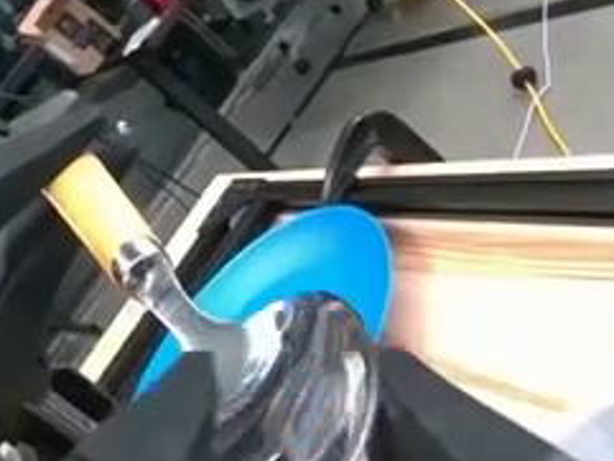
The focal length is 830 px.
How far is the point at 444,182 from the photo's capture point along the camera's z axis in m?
0.51

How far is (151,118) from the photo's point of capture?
11.723 feet

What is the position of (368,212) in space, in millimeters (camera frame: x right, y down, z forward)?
(39, -12, 572)

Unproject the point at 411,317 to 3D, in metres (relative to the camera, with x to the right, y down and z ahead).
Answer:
(0.056, 0.048, 0.469)

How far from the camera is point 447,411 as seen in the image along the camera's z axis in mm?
87

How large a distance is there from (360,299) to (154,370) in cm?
21.0

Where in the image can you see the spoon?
(228, 355)

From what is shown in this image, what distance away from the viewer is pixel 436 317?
45.5 centimetres

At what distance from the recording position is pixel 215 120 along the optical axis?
2.72 meters

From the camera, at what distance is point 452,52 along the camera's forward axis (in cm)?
271.4

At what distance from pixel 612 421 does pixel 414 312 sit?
0.541 feet

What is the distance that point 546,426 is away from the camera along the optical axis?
35.6 centimetres

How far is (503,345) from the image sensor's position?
40.5cm

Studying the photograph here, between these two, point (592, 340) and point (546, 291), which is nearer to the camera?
point (592, 340)

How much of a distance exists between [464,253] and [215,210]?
318mm

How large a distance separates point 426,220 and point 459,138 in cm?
187.8
